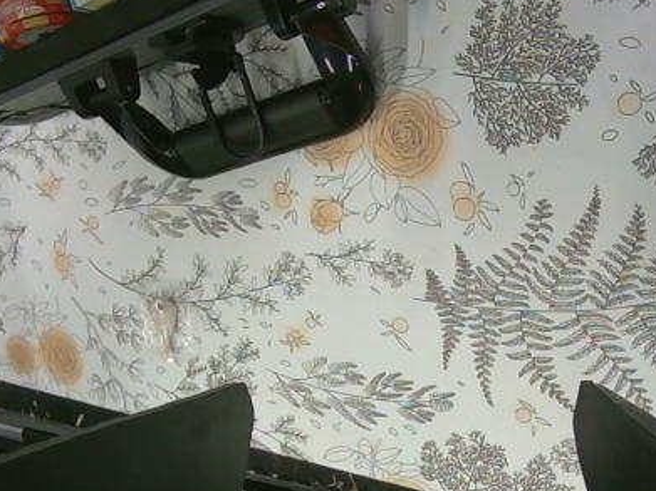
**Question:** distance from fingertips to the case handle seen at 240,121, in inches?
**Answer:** 8.2

